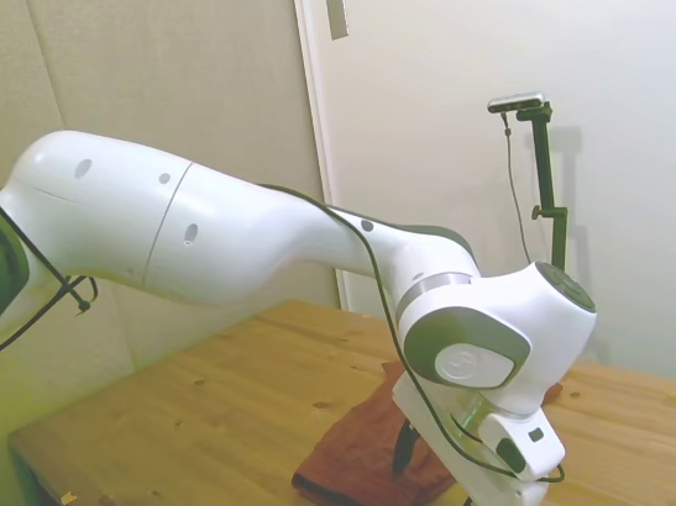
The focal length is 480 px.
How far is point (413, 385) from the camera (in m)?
0.57
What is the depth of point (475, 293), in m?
0.42
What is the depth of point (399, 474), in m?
0.62
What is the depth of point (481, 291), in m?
0.42
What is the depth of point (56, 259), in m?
0.33
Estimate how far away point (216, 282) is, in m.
0.35
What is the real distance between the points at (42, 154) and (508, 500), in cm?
50.3
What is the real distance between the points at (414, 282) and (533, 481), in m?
0.21
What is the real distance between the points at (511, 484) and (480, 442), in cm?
4.7
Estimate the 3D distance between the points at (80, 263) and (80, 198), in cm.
4.8
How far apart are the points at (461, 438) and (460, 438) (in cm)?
0.1
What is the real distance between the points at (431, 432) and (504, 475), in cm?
9.4
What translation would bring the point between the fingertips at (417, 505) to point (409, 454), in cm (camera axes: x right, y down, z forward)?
-0.9, -6.3, -0.1
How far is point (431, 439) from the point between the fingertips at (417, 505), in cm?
10.9
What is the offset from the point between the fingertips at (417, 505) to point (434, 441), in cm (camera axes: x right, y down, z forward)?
1.4, -9.9, -4.7
